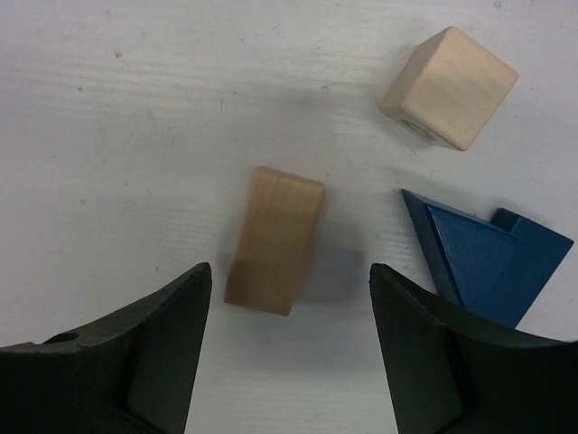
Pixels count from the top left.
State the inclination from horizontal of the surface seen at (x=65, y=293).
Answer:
0°
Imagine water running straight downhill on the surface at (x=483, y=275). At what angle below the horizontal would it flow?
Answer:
1°
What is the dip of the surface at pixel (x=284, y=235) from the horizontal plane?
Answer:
2°
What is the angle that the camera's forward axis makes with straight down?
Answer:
16°
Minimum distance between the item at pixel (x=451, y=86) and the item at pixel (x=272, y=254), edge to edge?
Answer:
3.5cm
